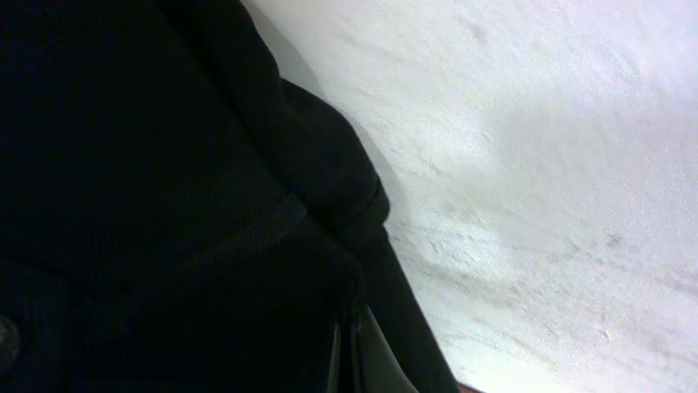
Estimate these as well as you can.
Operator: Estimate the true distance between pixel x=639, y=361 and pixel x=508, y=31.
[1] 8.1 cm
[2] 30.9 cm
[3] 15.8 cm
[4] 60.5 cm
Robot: 3
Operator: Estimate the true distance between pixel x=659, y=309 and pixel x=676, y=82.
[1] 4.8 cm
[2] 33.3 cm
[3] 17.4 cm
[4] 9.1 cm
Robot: 4
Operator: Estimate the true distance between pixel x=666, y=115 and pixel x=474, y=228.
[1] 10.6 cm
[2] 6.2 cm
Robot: 2
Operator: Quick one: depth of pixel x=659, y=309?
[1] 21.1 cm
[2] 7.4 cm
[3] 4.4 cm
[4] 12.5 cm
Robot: 4
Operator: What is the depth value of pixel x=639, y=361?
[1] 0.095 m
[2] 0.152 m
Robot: 2
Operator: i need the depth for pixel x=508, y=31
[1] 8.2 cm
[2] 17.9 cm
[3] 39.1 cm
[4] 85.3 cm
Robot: 1
